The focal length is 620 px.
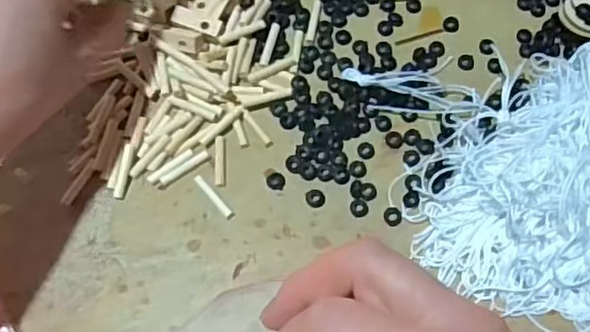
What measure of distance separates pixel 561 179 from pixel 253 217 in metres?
0.17

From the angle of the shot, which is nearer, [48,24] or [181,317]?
[48,24]

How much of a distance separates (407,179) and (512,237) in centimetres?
6.8

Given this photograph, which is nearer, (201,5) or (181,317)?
(181,317)

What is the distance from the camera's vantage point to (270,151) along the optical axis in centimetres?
36.5

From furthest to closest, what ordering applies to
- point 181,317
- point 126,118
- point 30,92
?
point 126,118, point 181,317, point 30,92

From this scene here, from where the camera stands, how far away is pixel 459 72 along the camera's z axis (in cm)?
37.5

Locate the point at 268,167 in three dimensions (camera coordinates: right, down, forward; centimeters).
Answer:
(-1.4, 0.1, 36.1)

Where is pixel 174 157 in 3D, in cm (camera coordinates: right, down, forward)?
(-6.7, -0.5, 36.6)

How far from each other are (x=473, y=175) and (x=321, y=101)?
0.10 m

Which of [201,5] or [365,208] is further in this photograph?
[201,5]

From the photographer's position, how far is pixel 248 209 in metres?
0.35

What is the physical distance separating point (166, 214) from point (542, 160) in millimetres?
207

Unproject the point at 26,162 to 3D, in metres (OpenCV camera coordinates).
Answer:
(-0.151, -0.002, 0.375)

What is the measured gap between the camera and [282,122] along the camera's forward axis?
1.217ft

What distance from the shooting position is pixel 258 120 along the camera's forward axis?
37.2 cm

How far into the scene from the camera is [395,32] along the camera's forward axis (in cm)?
39.1

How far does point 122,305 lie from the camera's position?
0.34 m

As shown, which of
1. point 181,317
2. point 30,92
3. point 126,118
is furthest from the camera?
point 126,118

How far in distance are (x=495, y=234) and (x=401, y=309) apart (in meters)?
0.14

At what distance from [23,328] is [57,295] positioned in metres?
0.02

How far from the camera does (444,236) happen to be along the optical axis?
329 mm

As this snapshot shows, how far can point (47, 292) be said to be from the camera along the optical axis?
0.34 m
